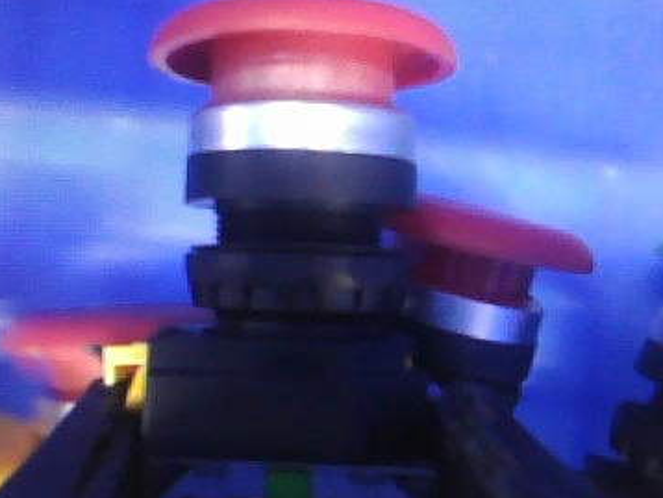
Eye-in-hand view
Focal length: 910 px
[INFO] nearer item, the surface at column 536, row 160 vs the surface at column 460, row 352: surface at column 460, row 352
[INFO] the surface at column 317, row 419 range from camera (mm): 108
[INFO] the surface at column 186, row 219 z-depth (mm): 178
[INFO] the surface at column 441, row 6 distance from lens (mm): 177
